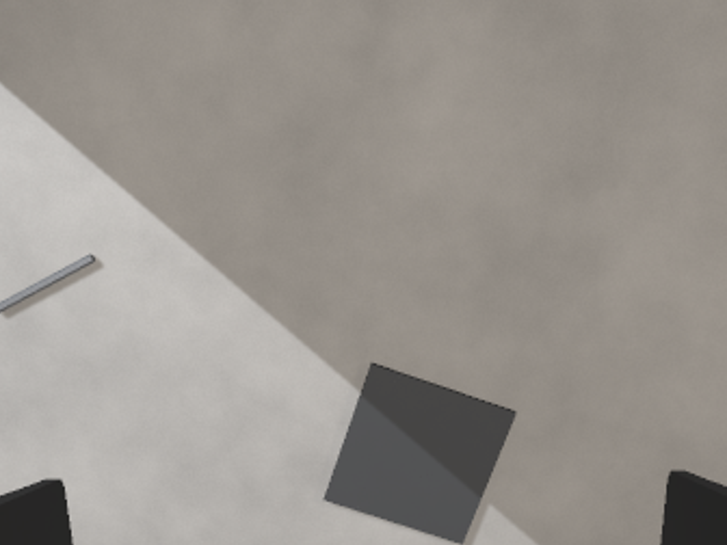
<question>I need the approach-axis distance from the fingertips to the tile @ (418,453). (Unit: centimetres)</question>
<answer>15.6 cm.</answer>
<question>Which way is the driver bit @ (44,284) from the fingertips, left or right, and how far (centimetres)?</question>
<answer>Left: 12.9 cm.</answer>
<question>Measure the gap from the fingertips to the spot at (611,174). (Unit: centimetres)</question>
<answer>19.2 cm.</answer>
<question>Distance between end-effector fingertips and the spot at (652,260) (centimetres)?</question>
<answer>19.4 cm.</answer>
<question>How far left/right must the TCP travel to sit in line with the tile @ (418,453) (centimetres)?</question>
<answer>Right: 1.7 cm.</answer>
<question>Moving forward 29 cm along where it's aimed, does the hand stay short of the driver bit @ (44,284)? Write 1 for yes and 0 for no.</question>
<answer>0</answer>
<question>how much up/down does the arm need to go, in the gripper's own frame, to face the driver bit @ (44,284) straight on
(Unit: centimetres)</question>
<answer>Up: 1.7 cm.</answer>
